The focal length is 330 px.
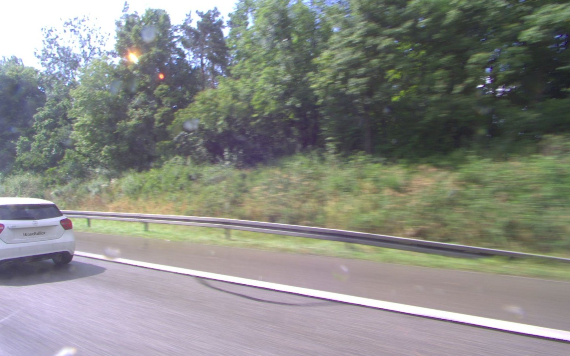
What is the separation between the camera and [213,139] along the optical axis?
2030 cm

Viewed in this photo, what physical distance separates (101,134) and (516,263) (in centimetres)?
2493

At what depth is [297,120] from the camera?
17.8 meters

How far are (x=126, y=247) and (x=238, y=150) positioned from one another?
1178 cm

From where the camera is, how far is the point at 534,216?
8848 millimetres

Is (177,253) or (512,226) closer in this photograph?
(177,253)

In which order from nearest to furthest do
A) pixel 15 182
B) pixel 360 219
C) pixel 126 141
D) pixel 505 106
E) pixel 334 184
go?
pixel 360 219 → pixel 334 184 → pixel 505 106 → pixel 126 141 → pixel 15 182

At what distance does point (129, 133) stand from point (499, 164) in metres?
21.4

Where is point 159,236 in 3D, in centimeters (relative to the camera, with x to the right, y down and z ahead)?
(-438, 196, 1121)

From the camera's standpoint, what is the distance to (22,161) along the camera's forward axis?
106 ft

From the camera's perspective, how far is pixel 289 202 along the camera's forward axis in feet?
41.8

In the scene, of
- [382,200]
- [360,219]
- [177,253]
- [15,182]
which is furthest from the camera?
[15,182]

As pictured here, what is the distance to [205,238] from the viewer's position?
10.4 m

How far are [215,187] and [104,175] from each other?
489 inches

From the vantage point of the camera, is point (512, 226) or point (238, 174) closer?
point (512, 226)

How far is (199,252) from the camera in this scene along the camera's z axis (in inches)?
333

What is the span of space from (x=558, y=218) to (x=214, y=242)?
367 inches

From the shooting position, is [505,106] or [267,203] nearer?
[267,203]

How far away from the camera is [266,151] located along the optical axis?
1949 centimetres

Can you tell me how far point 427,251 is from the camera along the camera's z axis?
738 centimetres

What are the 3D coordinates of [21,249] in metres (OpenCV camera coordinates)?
(-4.48, 1.17, 5.34)

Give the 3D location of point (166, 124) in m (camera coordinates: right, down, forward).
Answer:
(-8.56, -3.70, 23.42)

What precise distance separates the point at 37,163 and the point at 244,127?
20.8m
